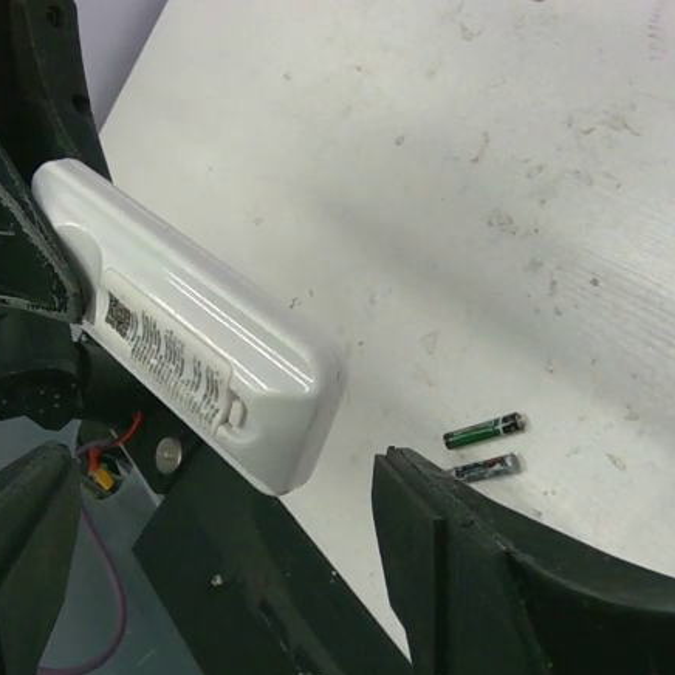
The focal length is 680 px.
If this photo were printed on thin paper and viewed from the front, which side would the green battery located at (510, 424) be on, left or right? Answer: Right.
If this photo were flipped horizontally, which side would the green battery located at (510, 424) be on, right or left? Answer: Left.
